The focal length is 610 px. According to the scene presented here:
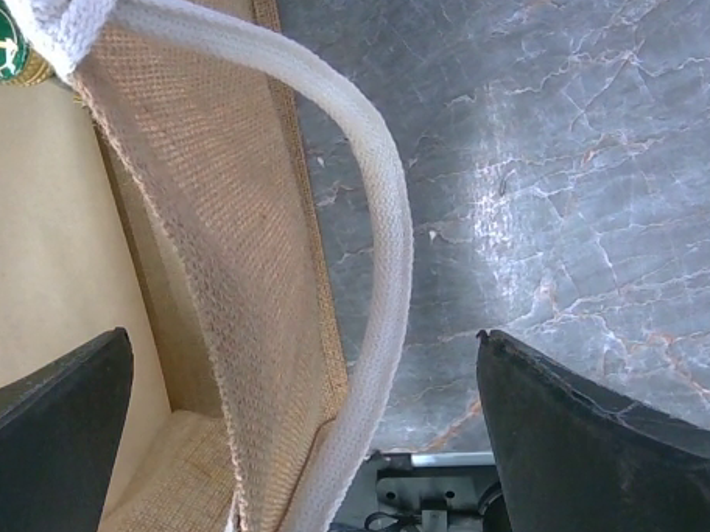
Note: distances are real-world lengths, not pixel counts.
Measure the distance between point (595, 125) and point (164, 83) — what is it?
264 mm

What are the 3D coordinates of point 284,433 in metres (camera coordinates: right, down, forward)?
(-0.019, 0.045, 0.161)

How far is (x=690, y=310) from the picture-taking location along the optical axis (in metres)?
0.363

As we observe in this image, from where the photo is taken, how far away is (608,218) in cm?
35.2

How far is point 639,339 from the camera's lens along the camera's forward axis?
0.371 meters

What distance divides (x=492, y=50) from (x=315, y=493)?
256 millimetres

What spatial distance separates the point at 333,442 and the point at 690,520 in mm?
127

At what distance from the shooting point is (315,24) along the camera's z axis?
0.337m

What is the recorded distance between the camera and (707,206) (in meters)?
0.344

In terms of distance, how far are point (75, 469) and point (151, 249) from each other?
0.297 meters

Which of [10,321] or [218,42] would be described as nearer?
[218,42]

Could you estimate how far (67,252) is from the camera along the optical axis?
1.120 feet

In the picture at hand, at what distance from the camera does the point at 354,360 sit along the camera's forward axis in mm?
396

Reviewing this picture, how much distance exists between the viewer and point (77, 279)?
344 millimetres

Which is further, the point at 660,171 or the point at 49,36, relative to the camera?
the point at 660,171

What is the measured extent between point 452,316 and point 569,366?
7.8 cm

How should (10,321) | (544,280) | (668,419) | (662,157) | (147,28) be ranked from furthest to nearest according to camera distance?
(544,280) → (662,157) → (10,321) → (147,28) → (668,419)

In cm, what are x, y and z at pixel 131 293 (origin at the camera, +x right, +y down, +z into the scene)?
(-14.1, 1.7, 37.4)

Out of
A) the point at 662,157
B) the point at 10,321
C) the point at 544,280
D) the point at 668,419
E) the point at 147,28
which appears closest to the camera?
the point at 668,419

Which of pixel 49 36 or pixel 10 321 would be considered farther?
pixel 10 321

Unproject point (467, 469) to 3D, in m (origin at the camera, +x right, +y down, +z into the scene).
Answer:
(0.075, 0.136, 0.409)

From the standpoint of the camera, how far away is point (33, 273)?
12.67 inches

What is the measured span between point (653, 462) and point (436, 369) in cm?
31.9
